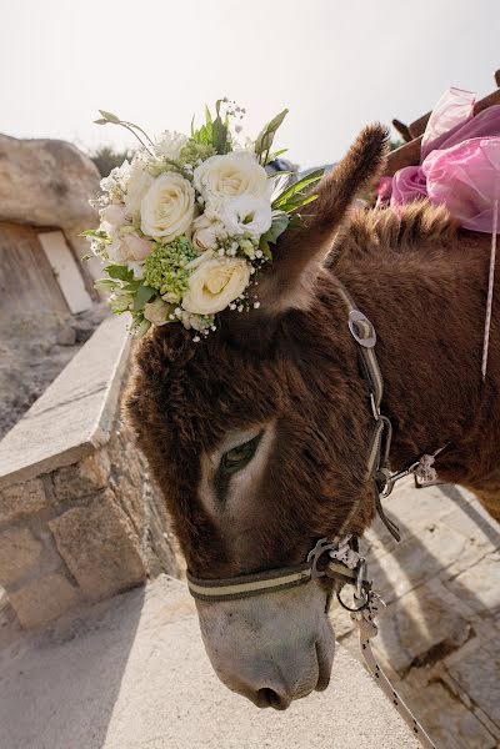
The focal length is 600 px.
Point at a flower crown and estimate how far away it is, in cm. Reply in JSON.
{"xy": [191, 221], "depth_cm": 69.6}
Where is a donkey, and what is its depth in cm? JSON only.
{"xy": [311, 410], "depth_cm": 72.0}
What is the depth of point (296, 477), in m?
0.721
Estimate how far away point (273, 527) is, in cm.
73.2
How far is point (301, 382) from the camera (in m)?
0.718
